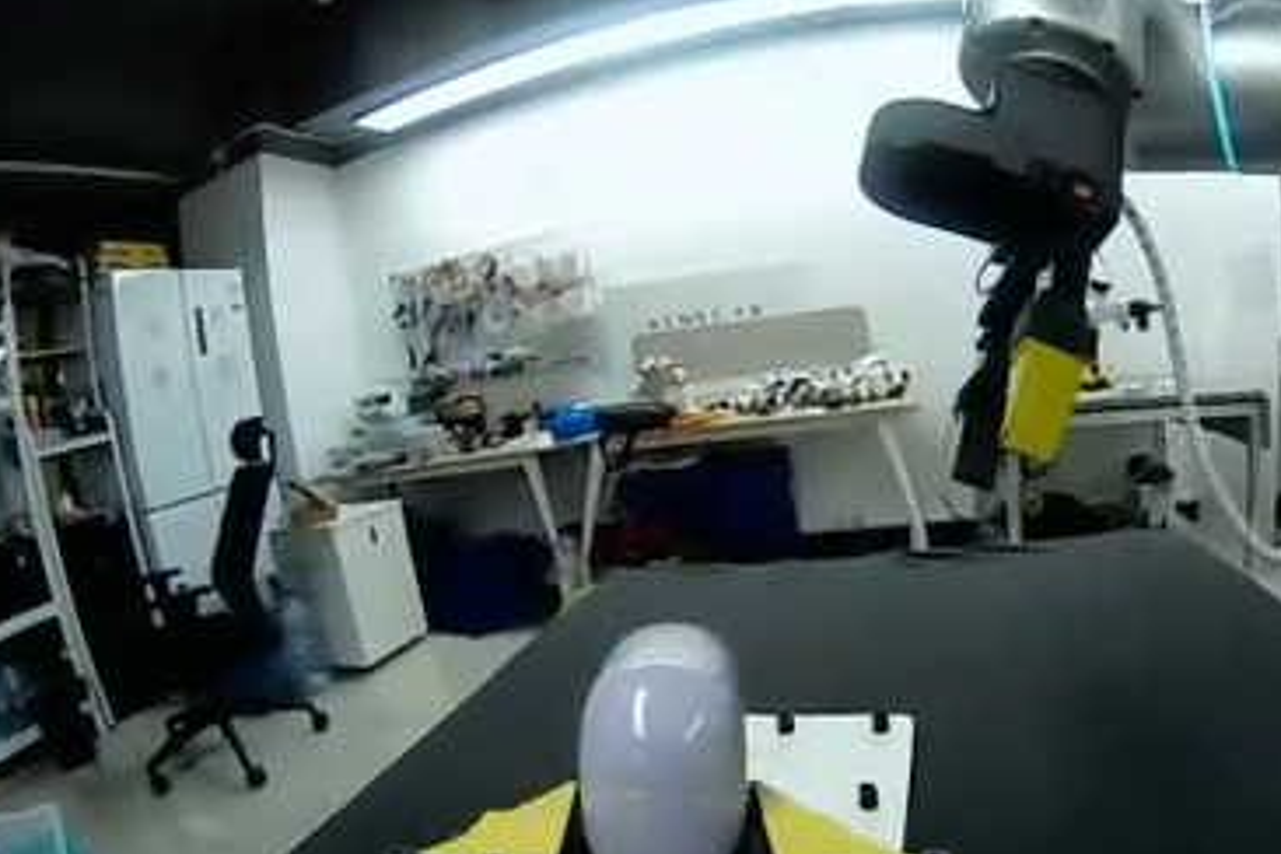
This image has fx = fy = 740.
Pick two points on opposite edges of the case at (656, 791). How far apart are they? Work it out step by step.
Physical size: about 2.2 cm
Edge pixels: (579, 791), (747, 791)
Size in the image = 747 - 579 = 168 px
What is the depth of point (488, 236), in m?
3.457
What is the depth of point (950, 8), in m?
2.620
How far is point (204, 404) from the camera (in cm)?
288.5
